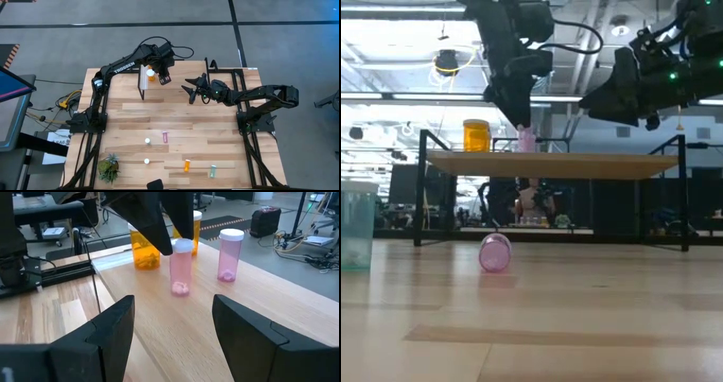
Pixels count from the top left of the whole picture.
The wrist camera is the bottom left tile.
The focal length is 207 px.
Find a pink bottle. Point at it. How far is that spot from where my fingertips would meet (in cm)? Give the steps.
Where the fingertips would meet: at (175, 303), depth ≈ 10.9 cm
Pink bottle: at (180, 271), depth ≈ 22.3 cm
Forward = object depth - fingertip depth = 22.3 - 10.9 = 11.4 cm
Right of the fingertips ≈ 1.7 cm
Down from the fingertips ≈ -1.6 cm
Total distance = √(forward² + right² + down²) = √(11.4² + 1.7² + (-1.6)²) = 11.6 cm
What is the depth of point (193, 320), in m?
0.200
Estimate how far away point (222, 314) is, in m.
0.092
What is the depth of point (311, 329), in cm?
18.1
